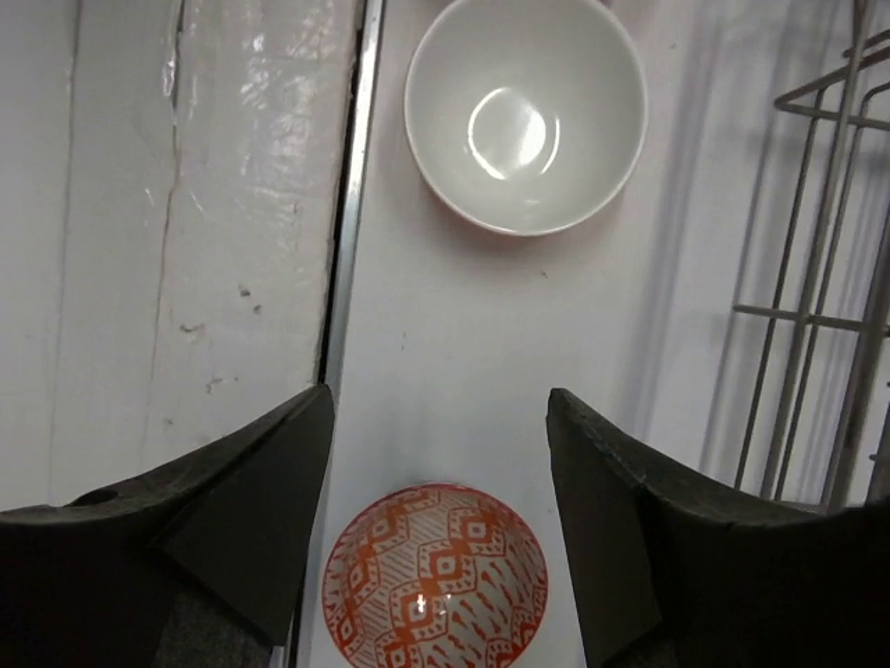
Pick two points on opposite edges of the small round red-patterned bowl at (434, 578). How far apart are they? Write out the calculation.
Real span ~ 11.6 cm
Edge pixels: (324, 576), (547, 576)
Span in the image = 547 - 324 = 223 px
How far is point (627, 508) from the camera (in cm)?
7.7
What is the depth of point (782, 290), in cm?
32.8
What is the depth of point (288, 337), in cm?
30.6
